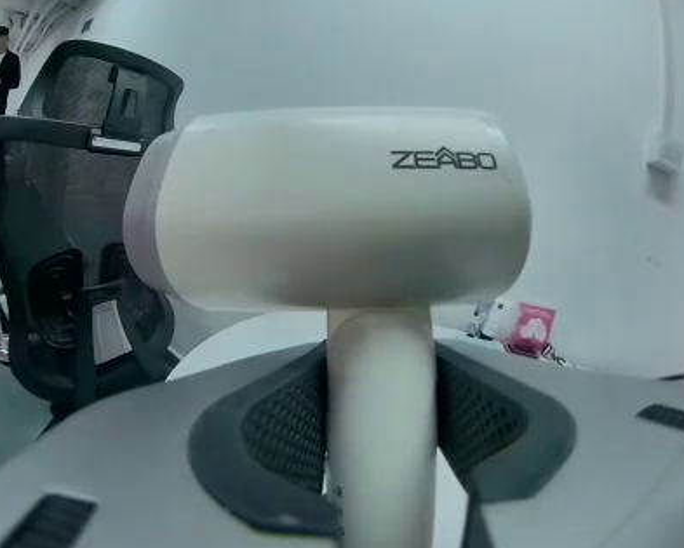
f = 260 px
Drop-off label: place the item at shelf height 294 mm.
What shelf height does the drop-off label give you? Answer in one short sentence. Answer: The label gives a shelf height of 294 mm.
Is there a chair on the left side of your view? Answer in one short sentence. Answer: Yes, there is a dark office chair on the left.
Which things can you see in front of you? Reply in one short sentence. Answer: I can see a hair dryer held in a gripper, an office chair, a white round surface, a pink item and part of a person.
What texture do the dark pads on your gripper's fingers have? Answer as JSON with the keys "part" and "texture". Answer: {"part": "gripper finger pads", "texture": "grid-like mesh"}
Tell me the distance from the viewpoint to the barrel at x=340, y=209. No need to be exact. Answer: Somewhere near 3 inches.
